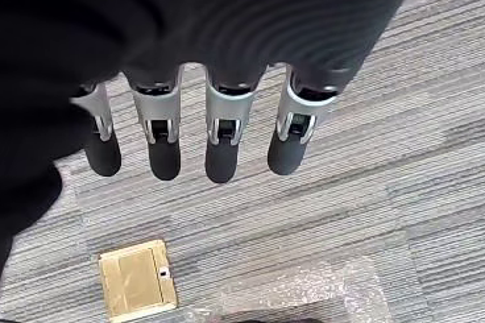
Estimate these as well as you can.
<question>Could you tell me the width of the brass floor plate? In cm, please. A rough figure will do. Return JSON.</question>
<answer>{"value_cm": 11}</answer>
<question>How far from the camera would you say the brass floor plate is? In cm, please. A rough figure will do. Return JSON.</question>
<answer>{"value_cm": 62}</answer>
